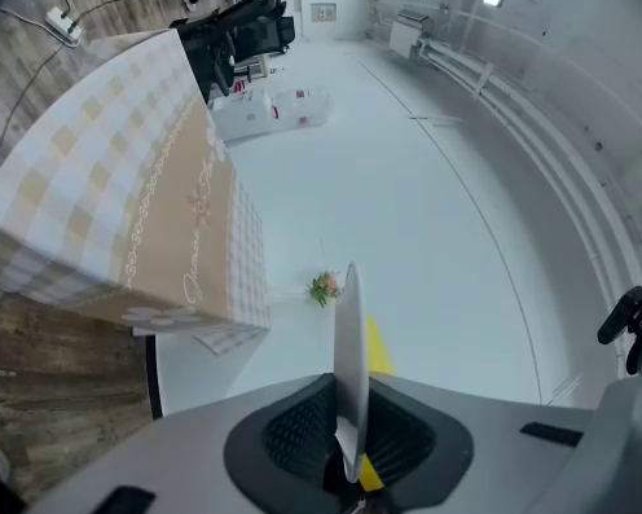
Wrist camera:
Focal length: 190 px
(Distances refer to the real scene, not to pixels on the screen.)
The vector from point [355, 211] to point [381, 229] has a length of 18.3 cm.
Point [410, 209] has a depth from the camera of 110.8 cm.
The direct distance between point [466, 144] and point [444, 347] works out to 178.9 cm.
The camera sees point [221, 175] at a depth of 62.0 cm.
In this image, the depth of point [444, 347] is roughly 76.6 cm.
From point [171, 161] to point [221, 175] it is 28.2 cm.
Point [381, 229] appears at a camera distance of 105.1 cm.
